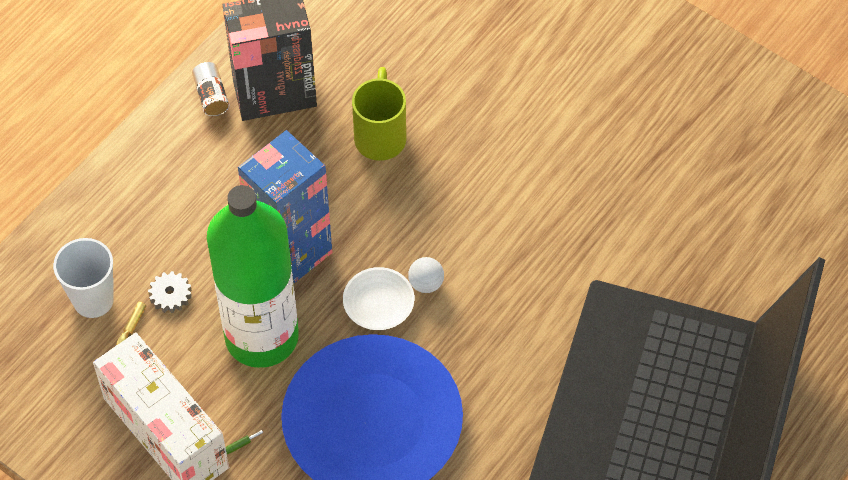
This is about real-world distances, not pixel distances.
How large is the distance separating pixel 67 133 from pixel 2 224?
0.195m

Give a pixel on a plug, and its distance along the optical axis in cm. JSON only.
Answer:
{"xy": [241, 442], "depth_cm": 245.2}

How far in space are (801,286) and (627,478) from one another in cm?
29.2

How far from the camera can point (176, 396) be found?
2.387 m

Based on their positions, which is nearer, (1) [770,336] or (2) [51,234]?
(1) [770,336]

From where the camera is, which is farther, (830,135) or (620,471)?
(830,135)

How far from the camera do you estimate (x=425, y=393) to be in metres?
2.485

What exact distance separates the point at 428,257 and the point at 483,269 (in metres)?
0.074

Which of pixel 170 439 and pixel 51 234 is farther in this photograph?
pixel 51 234

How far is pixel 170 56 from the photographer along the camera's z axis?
359.3 centimetres

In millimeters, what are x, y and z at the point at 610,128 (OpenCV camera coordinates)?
(233, -140, 2679)

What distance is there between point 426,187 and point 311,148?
15.4 centimetres

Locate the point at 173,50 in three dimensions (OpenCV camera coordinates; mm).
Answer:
(-421, -319, 3599)

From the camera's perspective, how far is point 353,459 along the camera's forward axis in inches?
96.33

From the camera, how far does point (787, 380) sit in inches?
90.15

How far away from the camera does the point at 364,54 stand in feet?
8.980

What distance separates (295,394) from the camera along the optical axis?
8.123ft

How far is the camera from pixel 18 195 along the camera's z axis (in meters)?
3.456
